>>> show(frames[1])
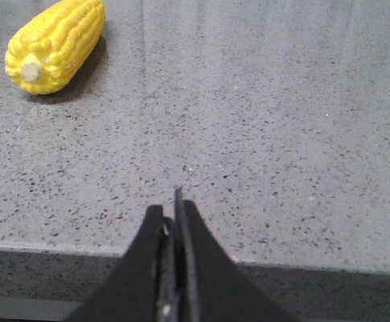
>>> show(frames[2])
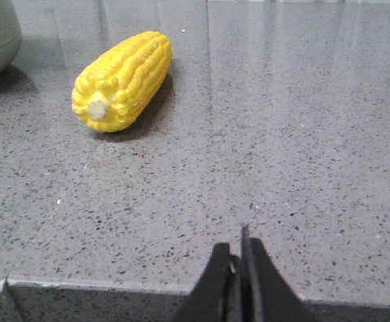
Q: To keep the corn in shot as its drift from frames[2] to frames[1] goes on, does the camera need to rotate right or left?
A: left
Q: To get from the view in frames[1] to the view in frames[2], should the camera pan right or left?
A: left
